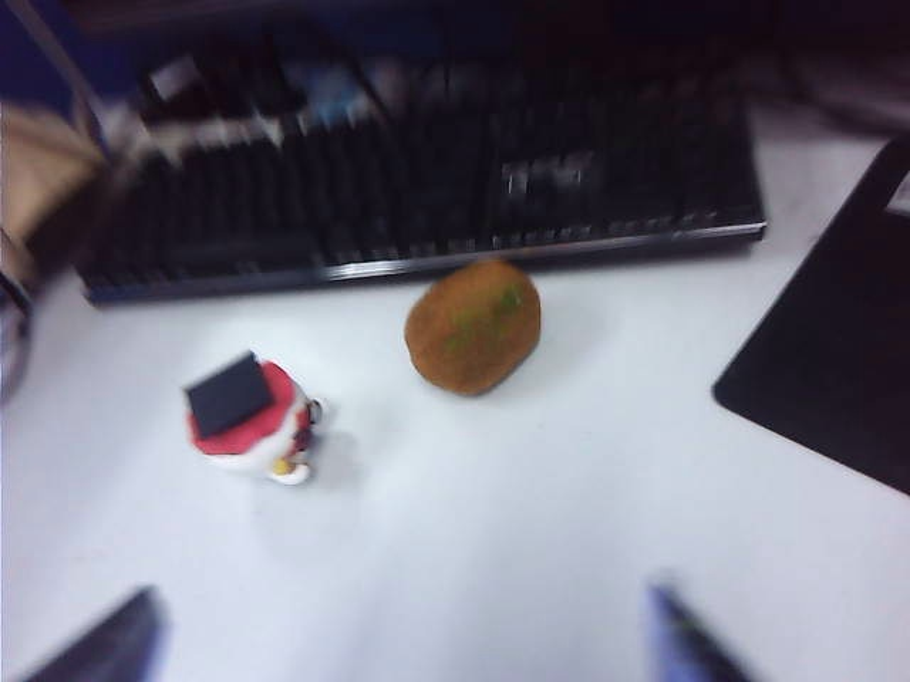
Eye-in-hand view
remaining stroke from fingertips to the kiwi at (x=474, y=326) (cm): 19.2
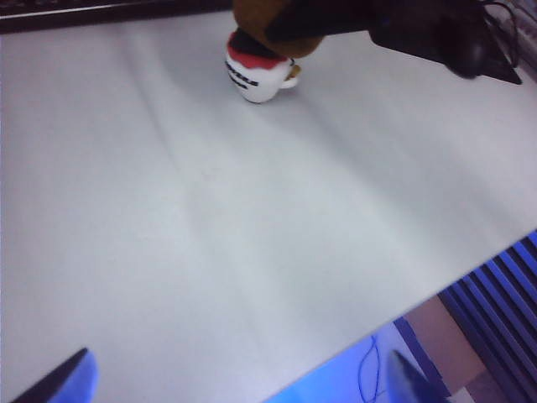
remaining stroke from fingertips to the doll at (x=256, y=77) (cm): 24.5
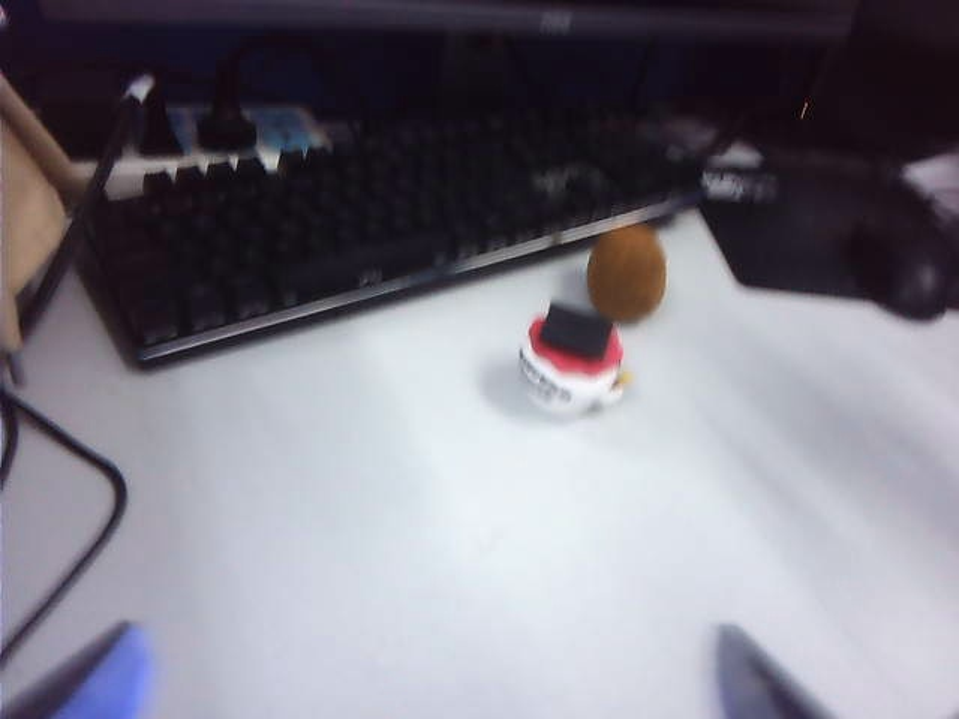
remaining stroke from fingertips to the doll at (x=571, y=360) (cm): 23.6
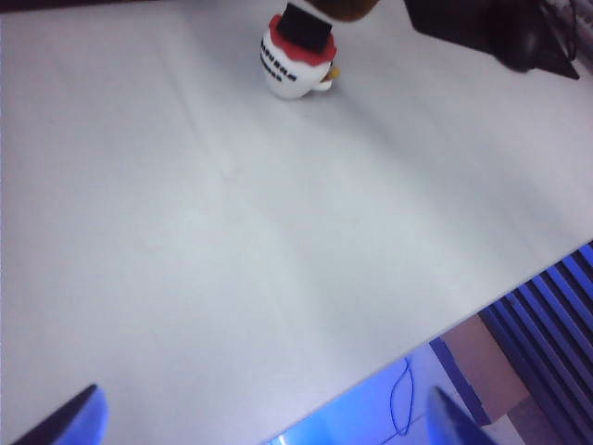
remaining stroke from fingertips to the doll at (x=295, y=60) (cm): 24.4
